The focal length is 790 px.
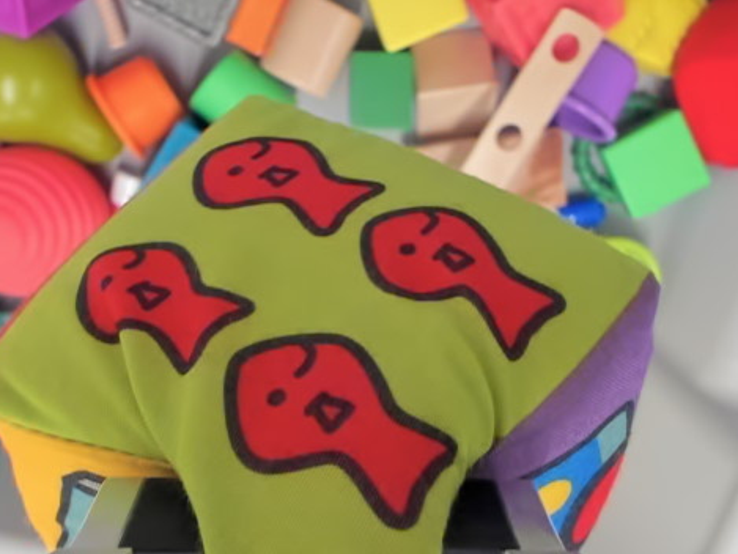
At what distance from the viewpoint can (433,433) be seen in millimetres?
99

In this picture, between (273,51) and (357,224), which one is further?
(273,51)

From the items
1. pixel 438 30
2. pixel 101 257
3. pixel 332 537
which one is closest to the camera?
pixel 332 537

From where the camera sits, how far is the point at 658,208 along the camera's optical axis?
18.02 inches

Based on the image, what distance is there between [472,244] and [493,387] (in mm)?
25

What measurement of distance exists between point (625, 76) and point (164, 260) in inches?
14.43

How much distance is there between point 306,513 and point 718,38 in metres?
0.398

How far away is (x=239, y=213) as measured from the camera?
0.124 m

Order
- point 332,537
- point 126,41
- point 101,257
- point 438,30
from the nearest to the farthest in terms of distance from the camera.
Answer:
point 332,537 < point 101,257 < point 438,30 < point 126,41

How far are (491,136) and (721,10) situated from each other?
13.7 centimetres

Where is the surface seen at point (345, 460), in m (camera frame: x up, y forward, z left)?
(-0.022, 0.096, 0.003)

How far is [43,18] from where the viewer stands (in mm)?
401

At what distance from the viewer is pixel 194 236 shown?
12.0 cm

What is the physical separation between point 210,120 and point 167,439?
357 millimetres

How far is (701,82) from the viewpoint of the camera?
16.58 inches

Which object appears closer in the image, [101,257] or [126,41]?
[101,257]

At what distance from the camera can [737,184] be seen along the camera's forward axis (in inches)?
18.04

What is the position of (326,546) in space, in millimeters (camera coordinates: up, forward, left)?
(-30, 89, 5)

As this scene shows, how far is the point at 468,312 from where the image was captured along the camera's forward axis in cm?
11.2

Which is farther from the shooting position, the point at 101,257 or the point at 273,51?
the point at 273,51

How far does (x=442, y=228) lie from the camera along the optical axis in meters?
0.123

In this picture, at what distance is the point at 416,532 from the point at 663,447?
1.380 feet

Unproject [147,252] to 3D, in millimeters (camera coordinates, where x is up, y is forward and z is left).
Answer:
(4, 118, 33)
